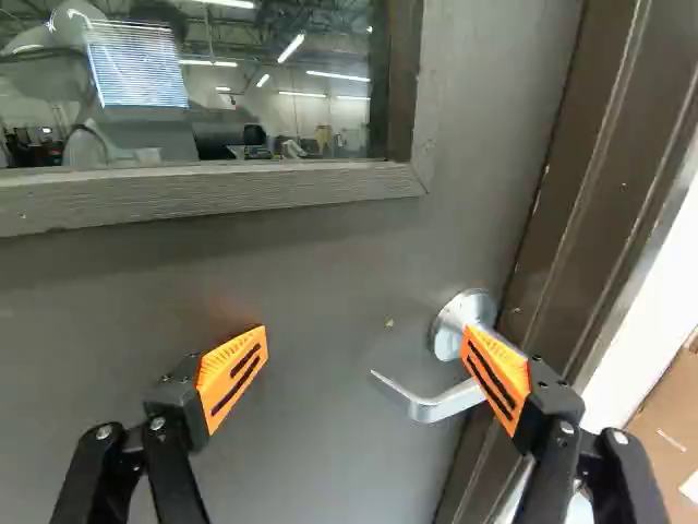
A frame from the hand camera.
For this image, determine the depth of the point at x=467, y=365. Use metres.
0.177 metres
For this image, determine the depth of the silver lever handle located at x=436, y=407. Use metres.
0.193 metres
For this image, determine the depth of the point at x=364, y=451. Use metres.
0.294 metres
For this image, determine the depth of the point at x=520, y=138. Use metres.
0.214 metres
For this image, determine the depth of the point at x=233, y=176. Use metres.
0.127 metres
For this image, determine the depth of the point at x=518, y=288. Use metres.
0.282 metres
